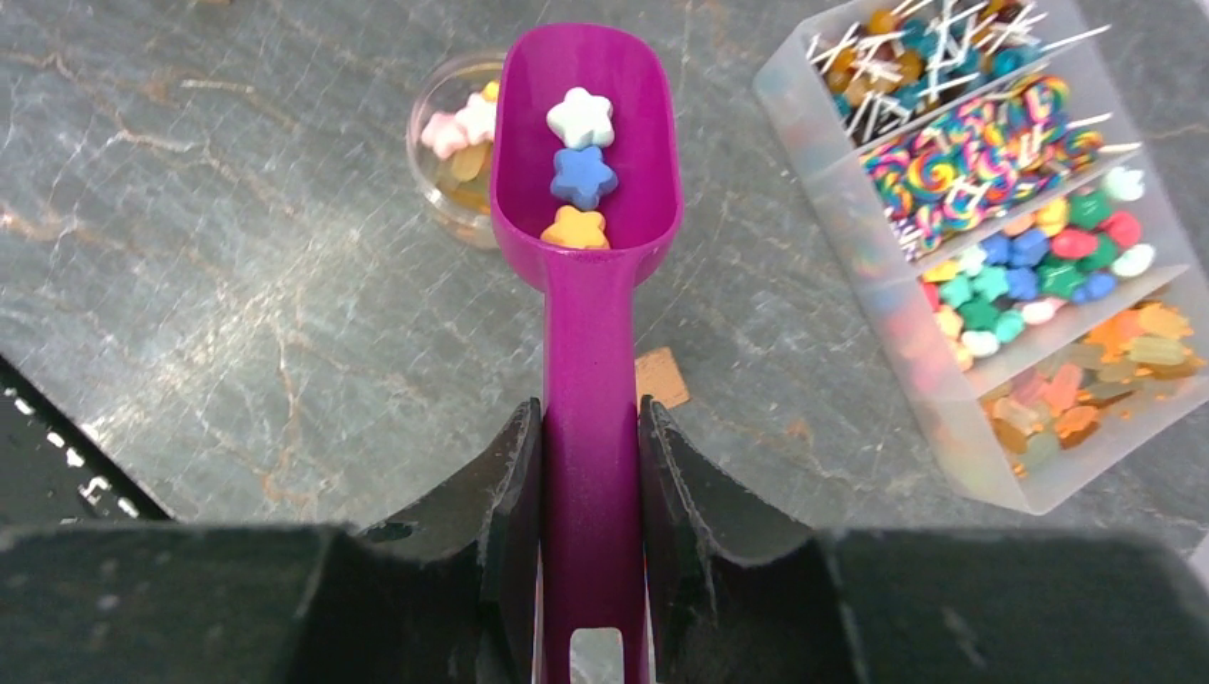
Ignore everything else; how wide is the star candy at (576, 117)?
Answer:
23 mm.
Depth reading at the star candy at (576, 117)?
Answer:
215 mm.
